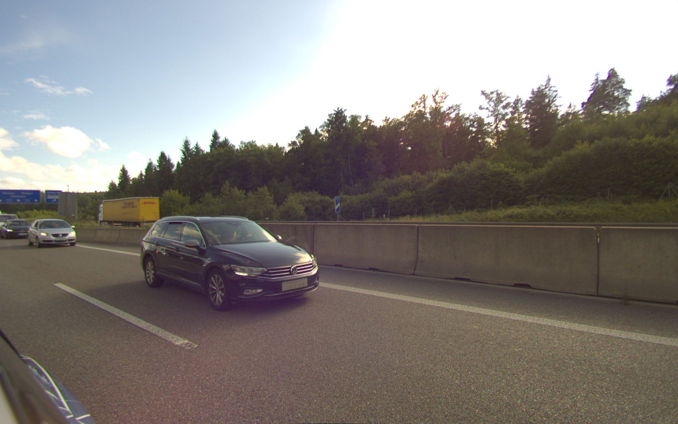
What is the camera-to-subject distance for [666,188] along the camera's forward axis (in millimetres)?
26213

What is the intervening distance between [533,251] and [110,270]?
1084cm

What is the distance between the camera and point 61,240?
1858 cm

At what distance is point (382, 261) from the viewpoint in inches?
356

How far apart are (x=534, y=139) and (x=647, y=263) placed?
2153 inches

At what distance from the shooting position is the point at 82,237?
78.7ft

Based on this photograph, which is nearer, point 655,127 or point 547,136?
point 655,127

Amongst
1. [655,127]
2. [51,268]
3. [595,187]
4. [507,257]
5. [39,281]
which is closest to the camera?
[507,257]

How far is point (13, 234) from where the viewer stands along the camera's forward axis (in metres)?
26.5

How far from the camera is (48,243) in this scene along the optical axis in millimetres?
18243

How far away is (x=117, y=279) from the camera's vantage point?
853cm

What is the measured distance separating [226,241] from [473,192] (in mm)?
32992

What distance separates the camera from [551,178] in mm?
30899

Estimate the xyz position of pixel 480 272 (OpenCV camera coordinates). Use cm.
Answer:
(307, 126, 739)

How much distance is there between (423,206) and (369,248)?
33.4m

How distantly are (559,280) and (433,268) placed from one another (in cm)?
247

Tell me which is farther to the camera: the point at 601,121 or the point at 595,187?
the point at 601,121

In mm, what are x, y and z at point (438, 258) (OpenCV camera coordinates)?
(2398, 1073, 8098)

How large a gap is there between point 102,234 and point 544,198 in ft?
109

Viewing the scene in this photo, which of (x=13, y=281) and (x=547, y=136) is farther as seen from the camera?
(x=547, y=136)

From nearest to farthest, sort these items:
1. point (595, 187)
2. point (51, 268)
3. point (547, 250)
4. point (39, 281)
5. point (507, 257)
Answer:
point (547, 250) < point (507, 257) < point (39, 281) < point (51, 268) < point (595, 187)

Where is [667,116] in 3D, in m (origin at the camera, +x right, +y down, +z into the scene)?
(39.82, -10.91, 41.99)

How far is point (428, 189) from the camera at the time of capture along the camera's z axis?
134 feet
